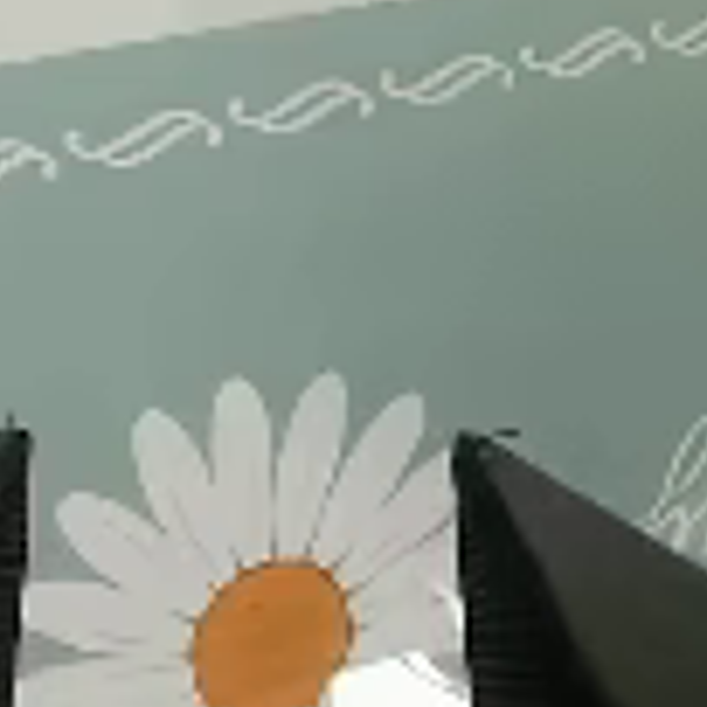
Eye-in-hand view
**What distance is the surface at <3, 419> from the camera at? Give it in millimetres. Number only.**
321

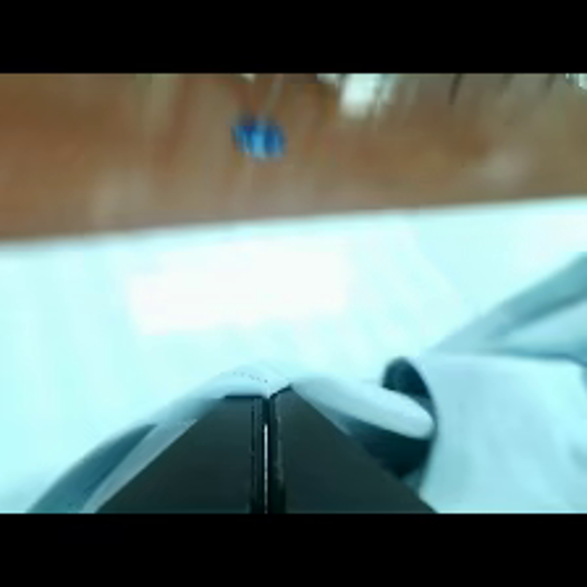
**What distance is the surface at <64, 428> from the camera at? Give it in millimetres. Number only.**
726

